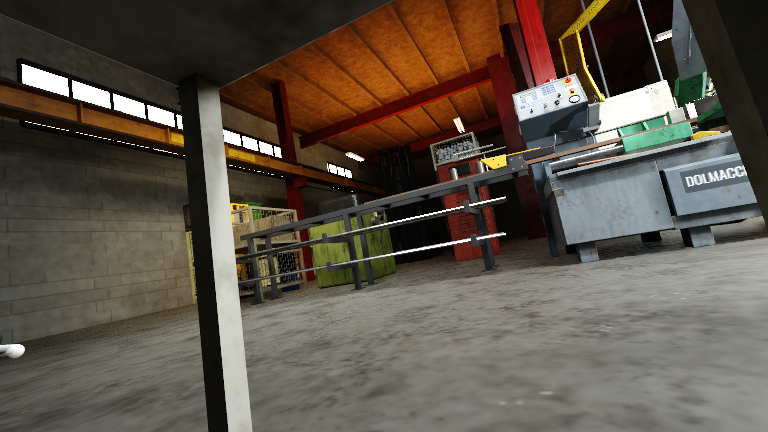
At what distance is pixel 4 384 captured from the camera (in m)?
1.566

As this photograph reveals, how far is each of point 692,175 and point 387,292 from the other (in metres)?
1.988

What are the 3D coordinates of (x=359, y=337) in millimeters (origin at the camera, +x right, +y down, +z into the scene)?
(-89, 442, 1201)

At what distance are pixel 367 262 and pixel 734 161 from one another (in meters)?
2.790

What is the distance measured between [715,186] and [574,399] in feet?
6.722

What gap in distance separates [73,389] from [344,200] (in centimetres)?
322.9

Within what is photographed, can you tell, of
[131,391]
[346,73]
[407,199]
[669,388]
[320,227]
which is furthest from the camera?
[346,73]

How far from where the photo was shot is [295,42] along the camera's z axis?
36.2 cm

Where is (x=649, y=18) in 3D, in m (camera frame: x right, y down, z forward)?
(6.418, -4.774, 7.988)

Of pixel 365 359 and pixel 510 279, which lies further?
pixel 510 279

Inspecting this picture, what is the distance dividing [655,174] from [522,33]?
397.6 centimetres

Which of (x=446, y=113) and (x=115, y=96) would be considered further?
(x=446, y=113)

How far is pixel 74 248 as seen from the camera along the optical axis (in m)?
5.485

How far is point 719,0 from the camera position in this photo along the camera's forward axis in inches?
7.75

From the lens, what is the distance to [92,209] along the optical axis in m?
5.830

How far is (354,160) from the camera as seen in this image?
15910mm

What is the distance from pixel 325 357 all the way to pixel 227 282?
74.3 centimetres

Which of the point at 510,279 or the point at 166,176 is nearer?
the point at 510,279

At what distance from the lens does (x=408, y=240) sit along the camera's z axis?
26.575ft

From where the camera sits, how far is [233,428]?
0.346m

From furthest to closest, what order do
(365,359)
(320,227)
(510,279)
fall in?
(320,227) > (510,279) > (365,359)

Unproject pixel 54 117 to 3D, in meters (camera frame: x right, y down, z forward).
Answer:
(-3.861, -1.154, 3.872)

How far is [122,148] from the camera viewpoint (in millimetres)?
6497
